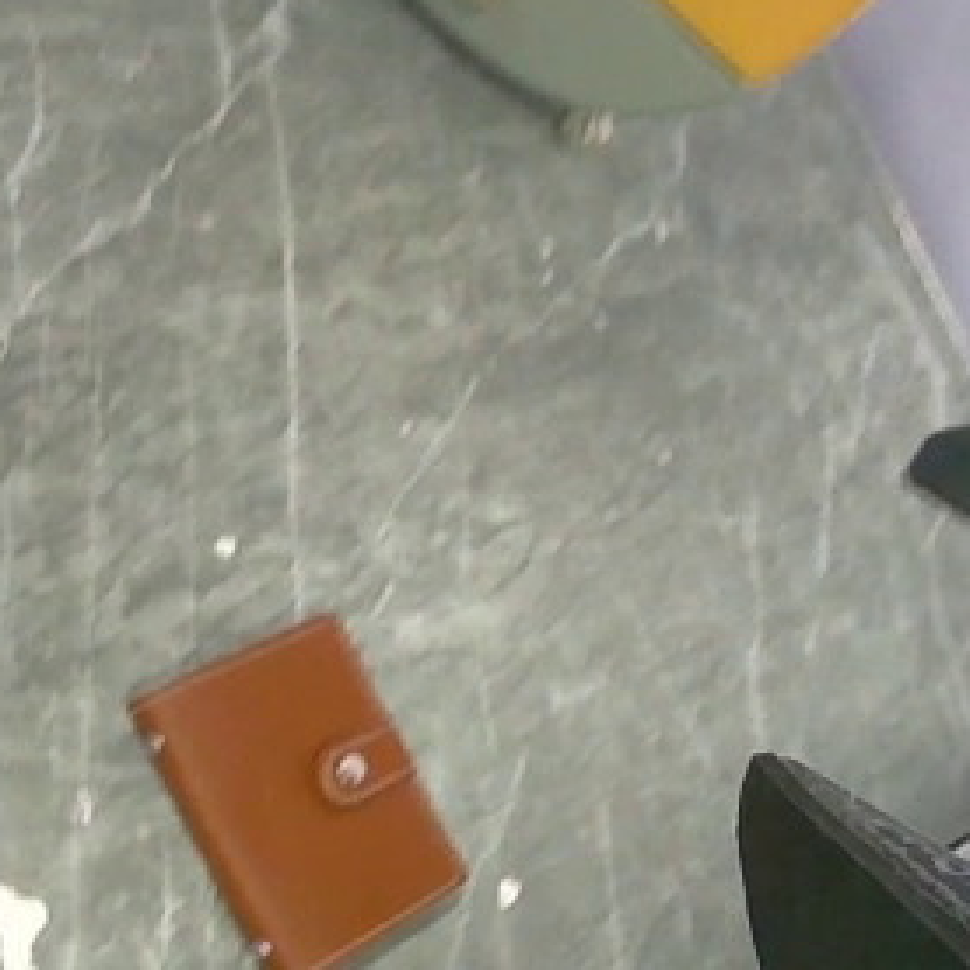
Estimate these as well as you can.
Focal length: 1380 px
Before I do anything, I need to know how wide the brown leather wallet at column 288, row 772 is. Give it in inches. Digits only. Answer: 3.1
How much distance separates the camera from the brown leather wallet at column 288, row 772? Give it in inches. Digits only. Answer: 17.6
